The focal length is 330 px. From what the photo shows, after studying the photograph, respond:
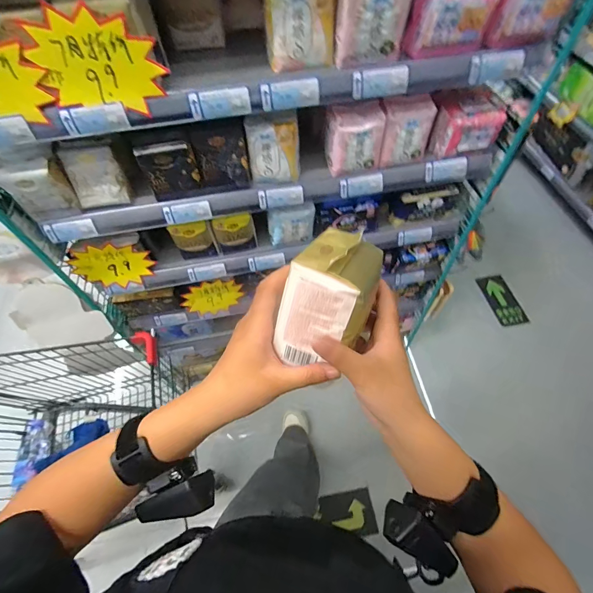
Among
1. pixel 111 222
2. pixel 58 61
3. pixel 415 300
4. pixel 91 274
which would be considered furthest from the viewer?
pixel 415 300

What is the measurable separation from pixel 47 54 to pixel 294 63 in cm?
33.9

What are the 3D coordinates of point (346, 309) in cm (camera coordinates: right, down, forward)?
(3.6, 1.0, 24.6)

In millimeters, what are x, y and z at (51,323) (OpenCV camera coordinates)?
(-610, 68, 834)

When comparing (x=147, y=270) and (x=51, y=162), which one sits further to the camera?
(x=147, y=270)

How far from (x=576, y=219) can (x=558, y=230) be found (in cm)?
12.6

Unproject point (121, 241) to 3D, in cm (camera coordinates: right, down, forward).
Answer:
(-39.8, -12.5, 76.0)

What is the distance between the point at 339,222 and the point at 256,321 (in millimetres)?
580

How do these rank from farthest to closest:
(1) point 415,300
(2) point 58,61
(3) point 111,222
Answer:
(1) point 415,300, (3) point 111,222, (2) point 58,61

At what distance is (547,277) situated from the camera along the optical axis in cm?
206.2

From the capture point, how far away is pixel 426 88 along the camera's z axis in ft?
1.95

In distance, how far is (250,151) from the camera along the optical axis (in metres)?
0.64

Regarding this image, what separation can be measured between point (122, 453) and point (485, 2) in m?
0.72

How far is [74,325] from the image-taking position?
2.816ft

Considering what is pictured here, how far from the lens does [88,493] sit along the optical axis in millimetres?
302

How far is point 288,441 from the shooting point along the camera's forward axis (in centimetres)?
126.2

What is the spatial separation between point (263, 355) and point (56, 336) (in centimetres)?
82.2

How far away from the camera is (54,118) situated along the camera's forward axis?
1.645ft

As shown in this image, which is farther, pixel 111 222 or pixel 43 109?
pixel 111 222

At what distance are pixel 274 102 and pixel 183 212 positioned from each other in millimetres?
280

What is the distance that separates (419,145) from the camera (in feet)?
2.23

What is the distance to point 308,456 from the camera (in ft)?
3.57

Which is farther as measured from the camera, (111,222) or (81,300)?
(81,300)
